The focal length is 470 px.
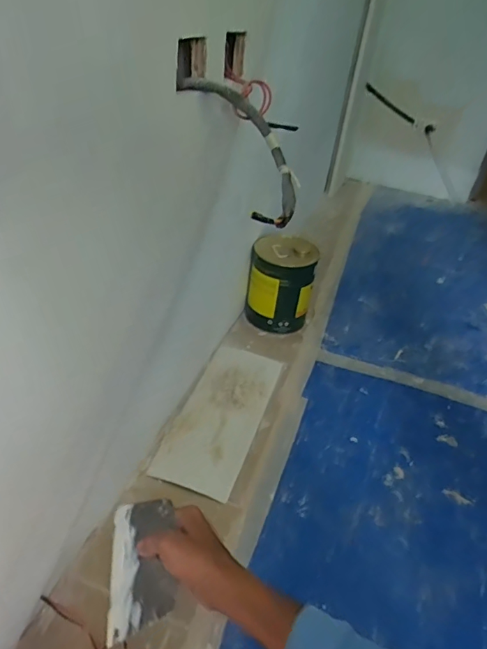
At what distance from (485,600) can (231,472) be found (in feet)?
1.465

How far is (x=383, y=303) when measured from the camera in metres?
1.435

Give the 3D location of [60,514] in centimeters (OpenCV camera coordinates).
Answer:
(-21.9, 22.8, 56.1)

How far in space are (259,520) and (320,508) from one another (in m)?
0.114

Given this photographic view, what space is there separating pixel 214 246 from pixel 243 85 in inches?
12.14

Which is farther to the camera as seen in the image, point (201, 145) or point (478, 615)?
point (478, 615)

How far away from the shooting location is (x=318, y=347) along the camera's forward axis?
3.996ft

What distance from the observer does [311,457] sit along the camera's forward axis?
0.915 m

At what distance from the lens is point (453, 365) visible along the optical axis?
1.220 metres

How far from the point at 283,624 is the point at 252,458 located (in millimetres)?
455

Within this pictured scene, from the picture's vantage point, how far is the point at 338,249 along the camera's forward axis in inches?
67.30

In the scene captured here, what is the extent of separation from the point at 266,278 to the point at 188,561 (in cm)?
77.7

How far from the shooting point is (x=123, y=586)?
516mm

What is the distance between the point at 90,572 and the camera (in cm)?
68.1

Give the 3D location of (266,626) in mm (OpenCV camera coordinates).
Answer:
(21, 284, 440)

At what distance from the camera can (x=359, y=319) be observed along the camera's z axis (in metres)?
1.329

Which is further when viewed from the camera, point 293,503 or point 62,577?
point 293,503

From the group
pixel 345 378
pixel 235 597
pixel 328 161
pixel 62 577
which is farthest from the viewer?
pixel 328 161

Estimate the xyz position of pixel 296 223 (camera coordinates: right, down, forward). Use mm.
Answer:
(213, -407, 1889)

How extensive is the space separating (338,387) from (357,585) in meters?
0.455

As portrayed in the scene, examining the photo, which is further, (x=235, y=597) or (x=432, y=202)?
(x=432, y=202)

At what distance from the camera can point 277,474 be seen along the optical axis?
869mm

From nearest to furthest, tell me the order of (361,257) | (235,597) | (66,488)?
(235,597) → (66,488) → (361,257)
